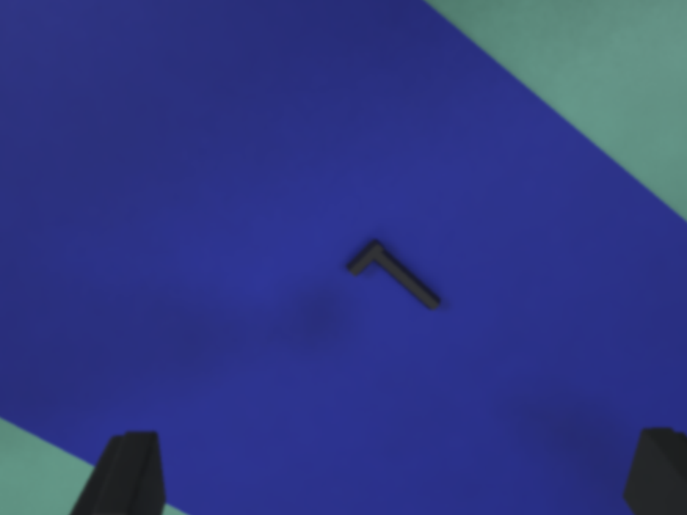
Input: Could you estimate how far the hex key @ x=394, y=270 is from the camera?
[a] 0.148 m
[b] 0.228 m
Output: b
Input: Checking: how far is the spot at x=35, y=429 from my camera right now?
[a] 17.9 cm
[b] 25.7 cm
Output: b
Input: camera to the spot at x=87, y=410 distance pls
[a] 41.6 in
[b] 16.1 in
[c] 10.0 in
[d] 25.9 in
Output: c
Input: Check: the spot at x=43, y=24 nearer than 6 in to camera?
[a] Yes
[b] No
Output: b
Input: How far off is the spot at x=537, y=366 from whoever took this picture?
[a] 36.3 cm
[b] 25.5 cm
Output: b
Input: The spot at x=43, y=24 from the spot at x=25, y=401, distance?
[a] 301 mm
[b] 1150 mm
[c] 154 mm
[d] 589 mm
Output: c
